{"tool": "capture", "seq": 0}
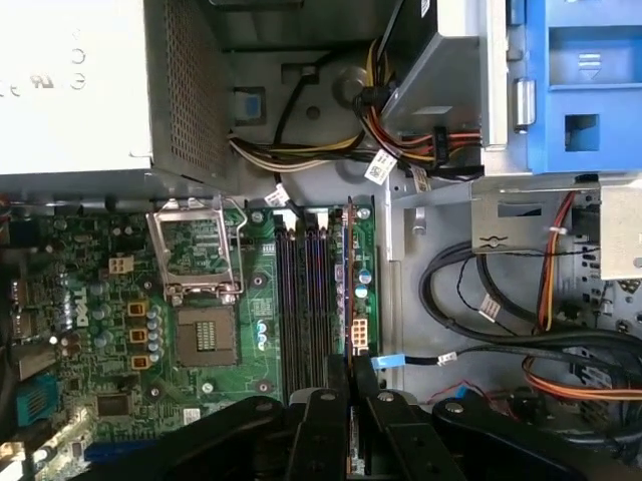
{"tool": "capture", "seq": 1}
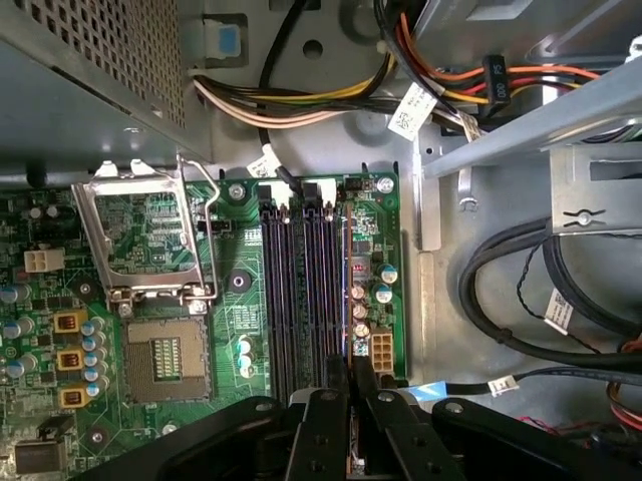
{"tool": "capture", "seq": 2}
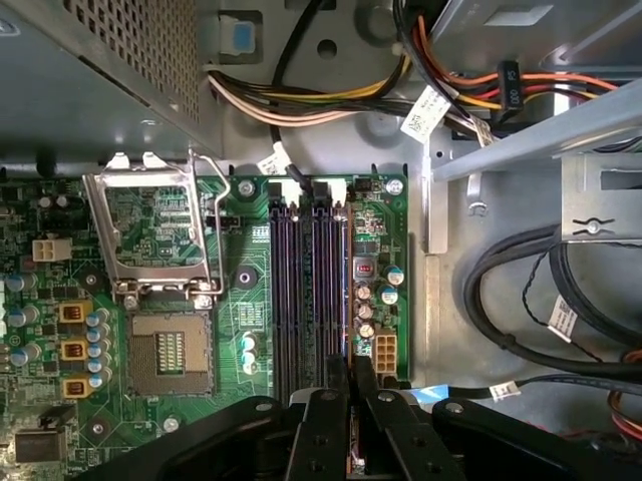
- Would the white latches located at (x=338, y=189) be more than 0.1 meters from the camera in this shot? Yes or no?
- yes
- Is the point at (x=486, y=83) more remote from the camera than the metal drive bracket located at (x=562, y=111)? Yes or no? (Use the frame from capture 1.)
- yes
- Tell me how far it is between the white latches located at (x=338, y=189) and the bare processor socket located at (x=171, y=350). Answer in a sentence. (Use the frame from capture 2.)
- The distance is about 0.113 meters.
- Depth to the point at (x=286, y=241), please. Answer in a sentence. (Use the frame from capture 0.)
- Its depth is about 0.262 meters.
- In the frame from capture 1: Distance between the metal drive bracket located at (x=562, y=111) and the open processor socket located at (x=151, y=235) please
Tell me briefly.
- 0.172 meters or so.
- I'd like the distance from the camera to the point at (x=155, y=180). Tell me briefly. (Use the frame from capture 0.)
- Close to 0.161 meters.
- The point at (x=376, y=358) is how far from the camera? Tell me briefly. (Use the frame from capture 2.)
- About 0.186 meters from the camera.
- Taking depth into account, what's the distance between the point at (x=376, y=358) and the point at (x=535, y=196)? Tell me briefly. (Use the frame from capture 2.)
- Estimated: 0.119 meters.
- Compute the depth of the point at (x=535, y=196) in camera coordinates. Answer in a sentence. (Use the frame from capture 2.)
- That's 0.207 meters.
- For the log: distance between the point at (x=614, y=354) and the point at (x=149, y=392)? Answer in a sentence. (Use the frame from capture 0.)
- I'd say 0.300 meters.
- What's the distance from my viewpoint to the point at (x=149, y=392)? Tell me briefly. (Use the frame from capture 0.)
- About 0.273 meters.
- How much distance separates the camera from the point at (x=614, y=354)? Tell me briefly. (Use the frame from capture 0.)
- About 0.237 meters from the camera.
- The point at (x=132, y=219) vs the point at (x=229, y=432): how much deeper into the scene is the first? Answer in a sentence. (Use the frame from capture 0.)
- Depth difference is 0.169 meters.
